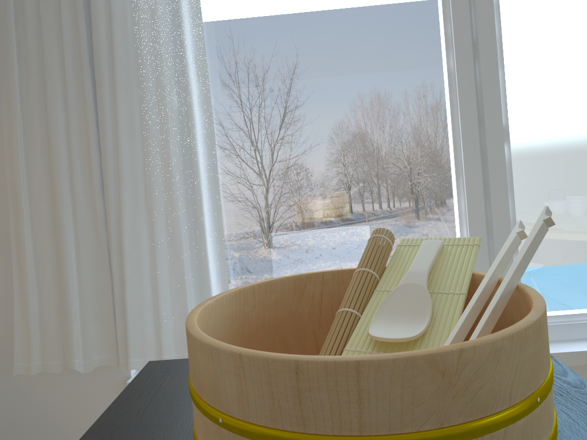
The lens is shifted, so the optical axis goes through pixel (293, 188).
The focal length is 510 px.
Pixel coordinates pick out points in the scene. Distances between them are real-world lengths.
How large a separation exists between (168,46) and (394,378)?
163cm

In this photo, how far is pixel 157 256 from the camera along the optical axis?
1740mm

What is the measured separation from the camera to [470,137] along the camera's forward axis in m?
1.87

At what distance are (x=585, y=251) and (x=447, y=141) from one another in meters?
0.66

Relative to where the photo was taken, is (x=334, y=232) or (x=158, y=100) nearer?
(x=158, y=100)

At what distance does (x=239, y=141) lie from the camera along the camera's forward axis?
1.93m

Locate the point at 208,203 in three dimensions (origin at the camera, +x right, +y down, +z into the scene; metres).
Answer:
(-0.30, 0.05, 1.80)

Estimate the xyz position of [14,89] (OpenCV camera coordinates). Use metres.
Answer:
(-0.99, -0.35, 1.79)

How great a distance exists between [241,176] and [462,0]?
1.05 metres

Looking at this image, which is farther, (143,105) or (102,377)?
(102,377)

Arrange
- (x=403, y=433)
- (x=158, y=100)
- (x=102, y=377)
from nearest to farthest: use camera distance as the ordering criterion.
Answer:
1. (x=403, y=433)
2. (x=158, y=100)
3. (x=102, y=377)

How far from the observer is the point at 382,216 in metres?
1.92

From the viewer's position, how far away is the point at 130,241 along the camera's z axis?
174cm

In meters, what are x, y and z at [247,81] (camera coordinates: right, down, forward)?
(-0.18, -0.40, 1.93)

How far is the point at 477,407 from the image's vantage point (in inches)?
15.3

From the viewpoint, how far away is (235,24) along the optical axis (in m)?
1.92

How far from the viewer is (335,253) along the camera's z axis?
6.33 ft

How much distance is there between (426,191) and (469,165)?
0.58ft

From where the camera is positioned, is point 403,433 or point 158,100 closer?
point 403,433

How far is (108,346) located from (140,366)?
0.15 metres

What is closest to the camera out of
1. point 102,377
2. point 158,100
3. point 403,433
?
point 403,433

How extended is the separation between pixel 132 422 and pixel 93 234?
4.25 ft

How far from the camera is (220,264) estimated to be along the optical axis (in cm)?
181
